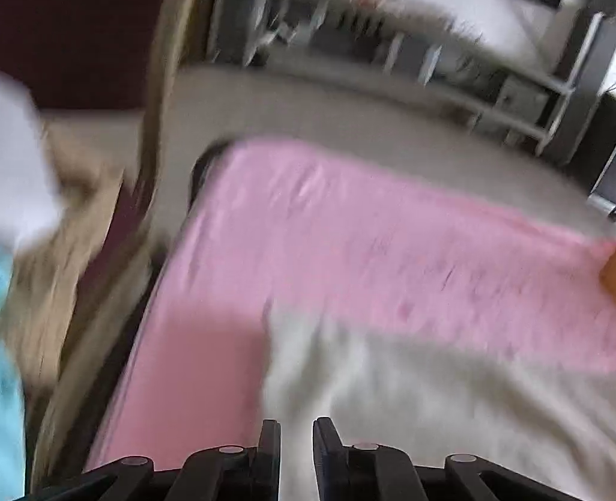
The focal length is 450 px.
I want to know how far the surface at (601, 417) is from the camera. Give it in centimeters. Close to 35.0 centimeters.
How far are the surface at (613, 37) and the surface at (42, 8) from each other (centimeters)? Best guess: 249.1 centimeters.
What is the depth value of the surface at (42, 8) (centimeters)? Maybe 36.8 centimeters.
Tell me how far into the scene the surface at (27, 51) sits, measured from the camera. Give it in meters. It's 0.386 meters away.
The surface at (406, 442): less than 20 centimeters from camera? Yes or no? No
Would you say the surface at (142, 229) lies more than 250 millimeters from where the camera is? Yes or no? Yes
